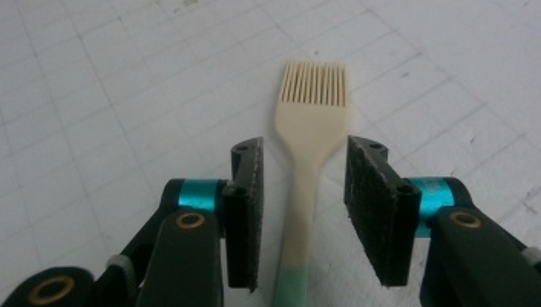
What distance separates the surface at [295, 284] from the surface at [285, 255] in meters?

0.010

For this image, determine the depth of the surface at [313, 277]. I need it in meters.

0.117

Depth to the surface at [334, 206], please. I need it in meters.

0.129

Tell me how far it is between the surface at [520, 211] and the surface at [313, 277]. I need it in meters.

0.082

What's the range from the camera to the surface at [520, 211] in meters?

0.124

